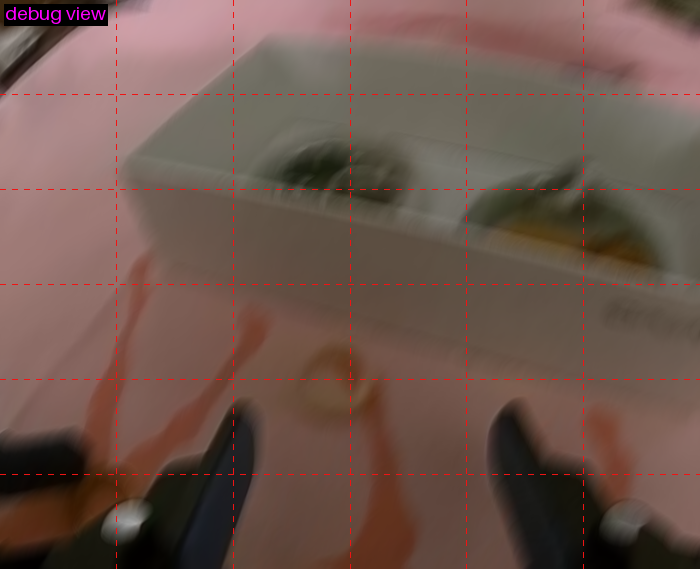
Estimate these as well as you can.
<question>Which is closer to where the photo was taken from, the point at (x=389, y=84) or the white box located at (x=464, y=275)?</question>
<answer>the white box located at (x=464, y=275)</answer>
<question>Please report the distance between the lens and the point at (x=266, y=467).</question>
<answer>0.133 m</answer>
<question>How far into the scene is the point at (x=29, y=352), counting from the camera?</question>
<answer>0.165 m</answer>
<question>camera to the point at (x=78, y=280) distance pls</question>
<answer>0.186 m</answer>
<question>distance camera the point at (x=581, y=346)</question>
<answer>0.126 m</answer>
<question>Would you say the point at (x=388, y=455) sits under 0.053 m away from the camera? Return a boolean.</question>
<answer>false</answer>
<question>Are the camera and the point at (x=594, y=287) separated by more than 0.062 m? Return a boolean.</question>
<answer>true</answer>
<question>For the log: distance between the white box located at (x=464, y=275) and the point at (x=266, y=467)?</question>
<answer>0.071 m</answer>
